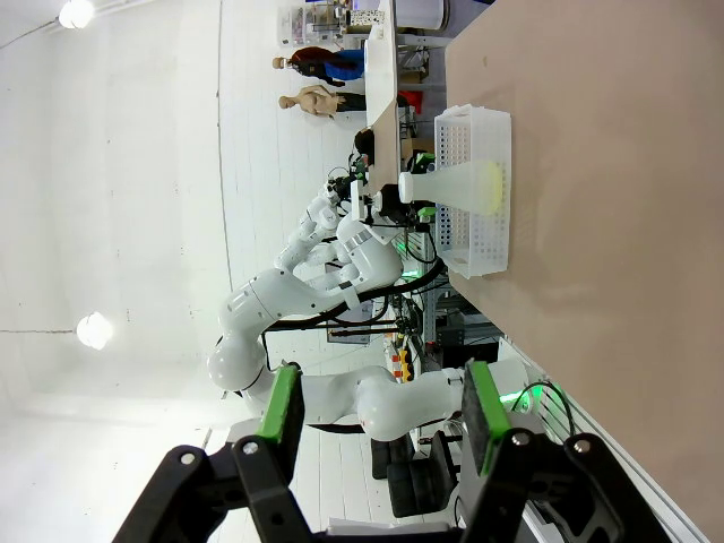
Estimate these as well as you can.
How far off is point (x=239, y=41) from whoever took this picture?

3.18 metres

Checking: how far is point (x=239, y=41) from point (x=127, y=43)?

1.14 metres

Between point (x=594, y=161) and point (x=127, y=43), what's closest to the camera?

point (x=594, y=161)

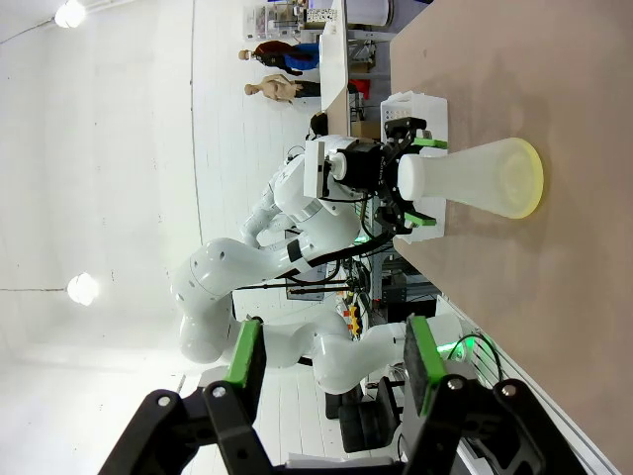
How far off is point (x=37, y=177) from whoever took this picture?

3.21 metres

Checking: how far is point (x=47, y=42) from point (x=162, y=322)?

3.70 metres

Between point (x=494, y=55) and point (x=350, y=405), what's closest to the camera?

point (x=494, y=55)

